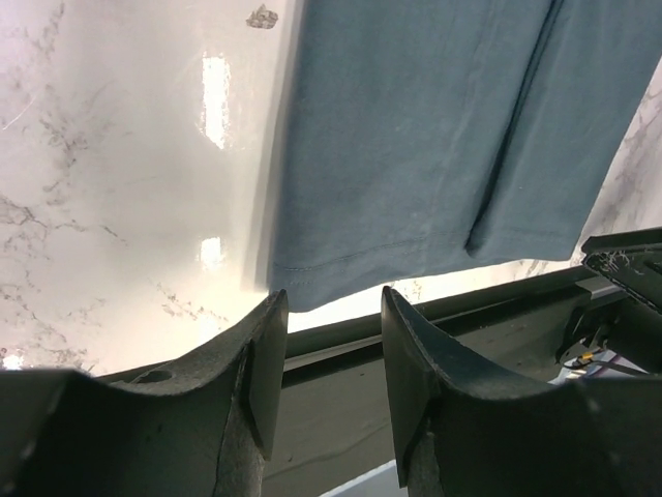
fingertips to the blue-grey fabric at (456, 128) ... 11.8 cm
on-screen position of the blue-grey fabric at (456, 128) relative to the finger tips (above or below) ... above
